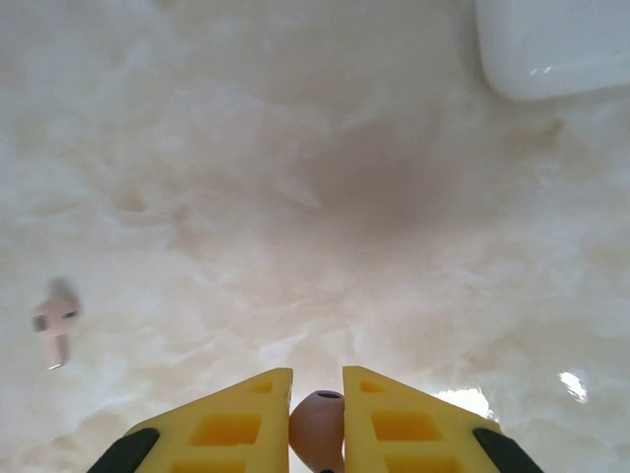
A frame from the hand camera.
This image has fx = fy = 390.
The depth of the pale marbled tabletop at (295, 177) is 14.3 centimeters.
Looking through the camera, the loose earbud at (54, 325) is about 15.3 centimeters away.
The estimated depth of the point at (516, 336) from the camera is 13.9 centimeters.
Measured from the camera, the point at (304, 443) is 8.8 centimeters away.
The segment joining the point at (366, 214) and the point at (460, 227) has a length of 3.3 centimeters.
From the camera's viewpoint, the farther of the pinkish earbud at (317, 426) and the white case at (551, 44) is the white case.
